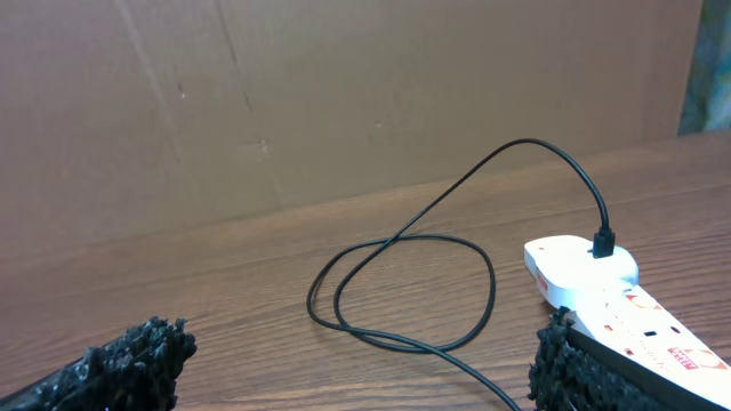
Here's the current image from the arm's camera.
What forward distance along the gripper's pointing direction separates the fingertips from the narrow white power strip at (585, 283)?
approx. 15.9 cm
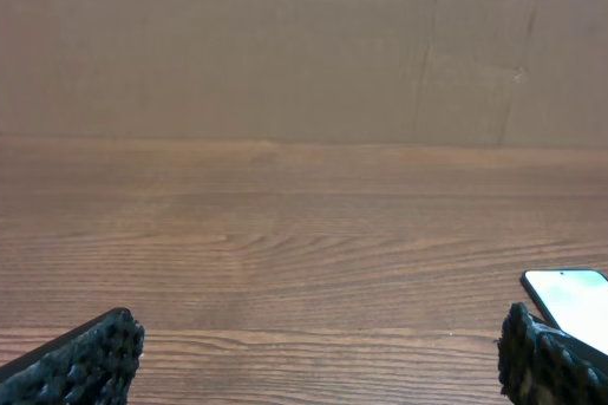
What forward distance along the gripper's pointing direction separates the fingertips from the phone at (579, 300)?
approx. 18.3 cm
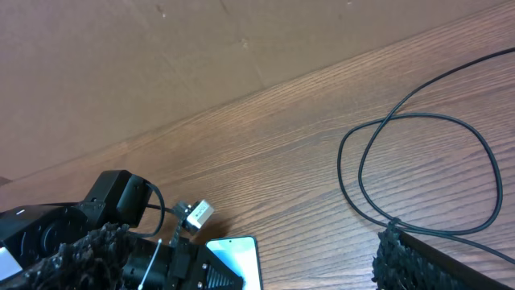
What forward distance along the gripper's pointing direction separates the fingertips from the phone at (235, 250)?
approx. 22.1 cm
